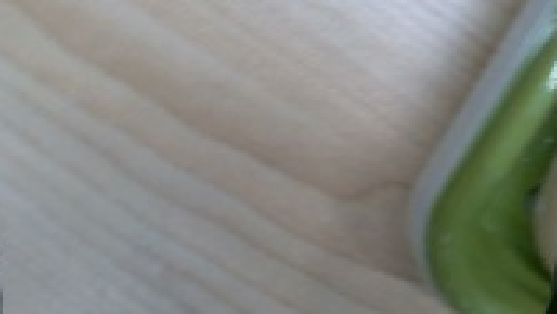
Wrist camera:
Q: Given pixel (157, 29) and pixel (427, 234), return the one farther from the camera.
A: Pixel (157, 29) is the farther one.
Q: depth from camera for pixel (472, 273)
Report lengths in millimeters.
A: 135 mm.
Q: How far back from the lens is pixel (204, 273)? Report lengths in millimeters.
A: I'd say 171 mm.
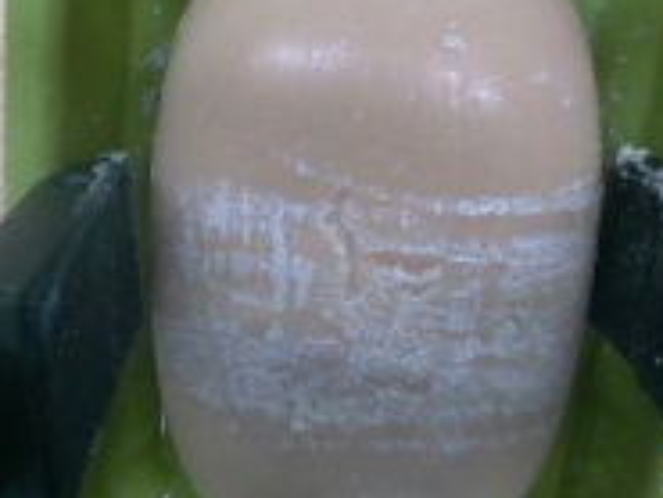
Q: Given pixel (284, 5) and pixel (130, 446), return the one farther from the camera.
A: Pixel (130, 446) is the farther one.
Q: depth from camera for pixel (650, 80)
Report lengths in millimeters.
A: 109 mm.
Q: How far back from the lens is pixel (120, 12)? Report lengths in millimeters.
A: I'd say 102 mm.
